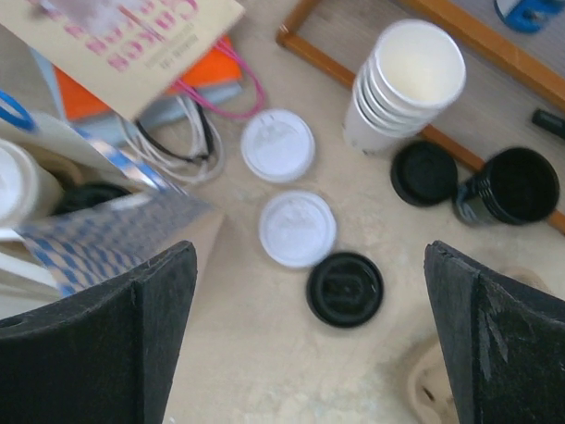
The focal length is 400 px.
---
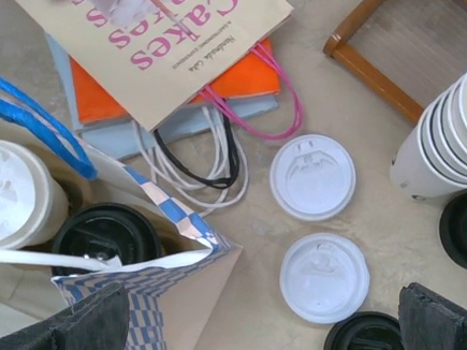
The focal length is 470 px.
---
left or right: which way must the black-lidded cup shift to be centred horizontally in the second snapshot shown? right
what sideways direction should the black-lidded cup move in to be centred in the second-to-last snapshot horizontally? left
